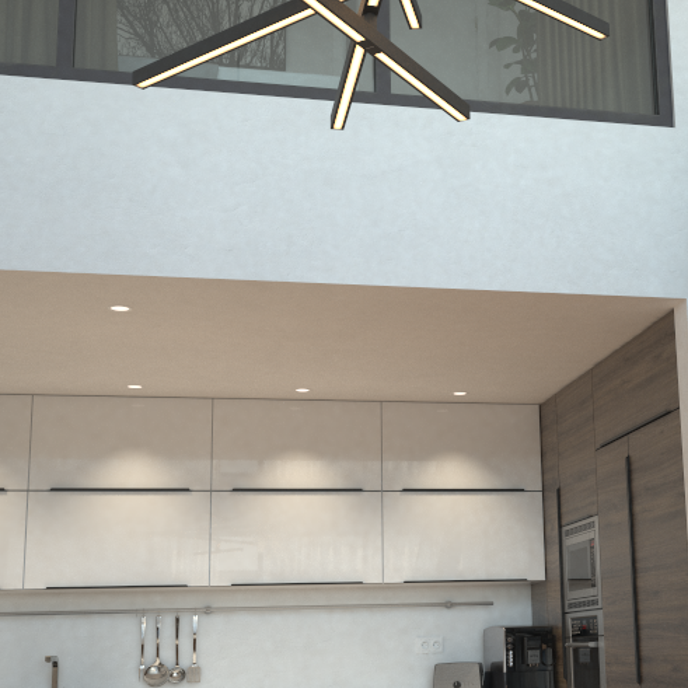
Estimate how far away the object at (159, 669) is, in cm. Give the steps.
Edges: (176, 614), (176, 684)
Physical span ≈ 35.2 cm
Apparent span = 684 − 614 = 70 px
Focal length ≈ 1240 px
Depth = focal length × physical span / apparent span = 1240 × 35.2 / 70 = 623.5 cm
